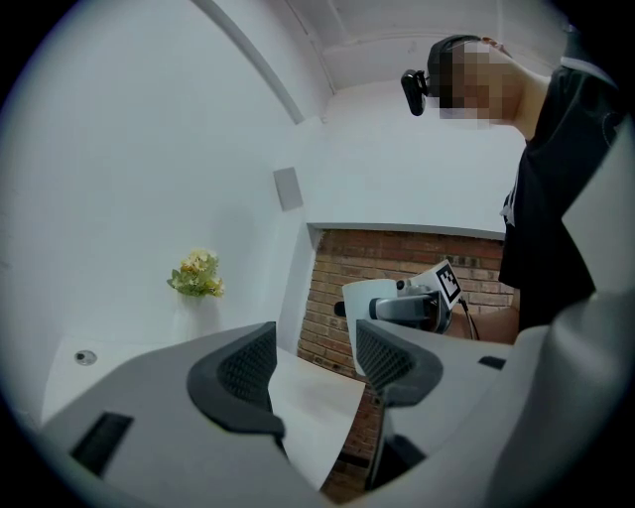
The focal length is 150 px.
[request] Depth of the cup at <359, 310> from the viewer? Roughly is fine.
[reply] 0.17 m.
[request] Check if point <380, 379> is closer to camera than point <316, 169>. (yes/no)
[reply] Yes.
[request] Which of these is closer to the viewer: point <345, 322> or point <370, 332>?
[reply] Point <370, 332>.
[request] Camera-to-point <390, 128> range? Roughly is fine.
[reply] 0.76 m.
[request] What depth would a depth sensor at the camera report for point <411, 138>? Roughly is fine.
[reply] 0.68 m.
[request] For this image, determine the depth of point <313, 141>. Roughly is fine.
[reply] 0.82 m.
